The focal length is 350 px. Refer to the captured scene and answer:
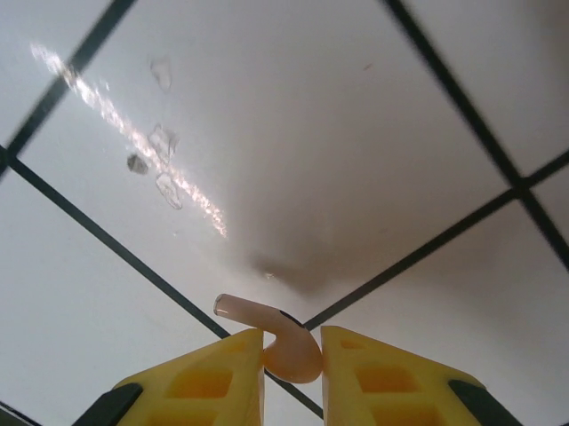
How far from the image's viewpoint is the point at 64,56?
0.279ft

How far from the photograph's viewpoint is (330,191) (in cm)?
9.6

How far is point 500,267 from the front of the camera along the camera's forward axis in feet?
0.34

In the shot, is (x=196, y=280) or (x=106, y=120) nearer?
(x=106, y=120)

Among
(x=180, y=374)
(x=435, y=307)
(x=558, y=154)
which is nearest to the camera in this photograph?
(x=180, y=374)

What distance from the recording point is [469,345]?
117 mm

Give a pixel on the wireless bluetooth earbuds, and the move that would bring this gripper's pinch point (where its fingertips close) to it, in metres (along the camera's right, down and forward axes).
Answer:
(284, 355), offset (-0.002, 0.003, 0.002)

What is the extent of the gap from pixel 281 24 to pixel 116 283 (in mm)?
92

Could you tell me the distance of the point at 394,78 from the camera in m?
0.08

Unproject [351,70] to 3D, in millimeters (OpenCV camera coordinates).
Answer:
(16, -35, 83)

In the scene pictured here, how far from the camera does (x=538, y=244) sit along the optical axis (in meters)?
0.10

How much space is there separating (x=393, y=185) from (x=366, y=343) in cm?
4.2

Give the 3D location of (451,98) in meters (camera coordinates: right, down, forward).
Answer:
(0.040, -0.029, 0.084)

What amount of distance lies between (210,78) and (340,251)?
0.195ft

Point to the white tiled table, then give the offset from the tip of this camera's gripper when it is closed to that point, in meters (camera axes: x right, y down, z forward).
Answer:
(374, 133), offset (0.021, -0.056, -0.004)

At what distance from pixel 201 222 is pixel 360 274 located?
50mm

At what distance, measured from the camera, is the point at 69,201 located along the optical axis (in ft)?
0.34

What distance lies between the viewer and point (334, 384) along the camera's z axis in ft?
0.21
